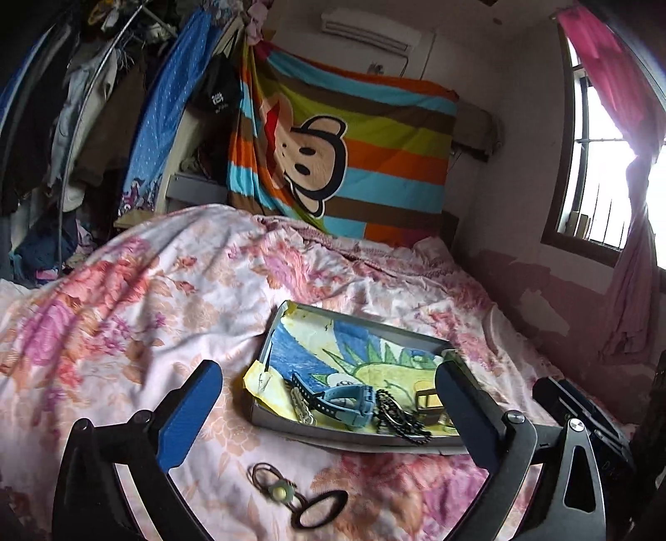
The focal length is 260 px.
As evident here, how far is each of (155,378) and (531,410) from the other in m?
0.663

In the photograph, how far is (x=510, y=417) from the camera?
6.1 centimetres

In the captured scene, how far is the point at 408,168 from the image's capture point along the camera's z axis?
1534mm

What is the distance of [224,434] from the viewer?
204 millimetres

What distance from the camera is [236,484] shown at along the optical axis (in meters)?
0.162

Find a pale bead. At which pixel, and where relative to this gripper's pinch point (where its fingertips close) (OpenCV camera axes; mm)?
(279, 493), offset (-43, 142, 38)

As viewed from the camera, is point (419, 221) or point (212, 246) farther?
point (419, 221)

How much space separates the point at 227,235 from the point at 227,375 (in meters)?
0.393

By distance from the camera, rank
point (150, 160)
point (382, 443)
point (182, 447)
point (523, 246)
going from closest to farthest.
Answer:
point (182, 447) < point (382, 443) < point (150, 160) < point (523, 246)

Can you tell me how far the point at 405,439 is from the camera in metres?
0.237

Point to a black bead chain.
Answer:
(400, 420)

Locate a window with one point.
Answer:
[604,166]

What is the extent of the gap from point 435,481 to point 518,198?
1.644m

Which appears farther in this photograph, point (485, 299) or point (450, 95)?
point (450, 95)

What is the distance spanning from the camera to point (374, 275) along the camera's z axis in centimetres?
105.7

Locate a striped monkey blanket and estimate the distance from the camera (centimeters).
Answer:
[354, 137], 140.0 centimeters

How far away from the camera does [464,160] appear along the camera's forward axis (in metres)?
1.628

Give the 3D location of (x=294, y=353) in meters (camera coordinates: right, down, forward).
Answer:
(-0.051, 0.094, 0.371)

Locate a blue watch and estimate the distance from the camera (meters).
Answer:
(350, 402), 0.296 meters

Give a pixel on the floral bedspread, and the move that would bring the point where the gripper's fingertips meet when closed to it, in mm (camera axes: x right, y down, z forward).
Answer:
[146,299], offset (-255, -22, 162)

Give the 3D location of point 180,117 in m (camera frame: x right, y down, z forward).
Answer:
(-0.686, -0.798, 0.828)

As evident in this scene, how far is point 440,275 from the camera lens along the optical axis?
4.427ft

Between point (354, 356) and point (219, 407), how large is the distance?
245mm
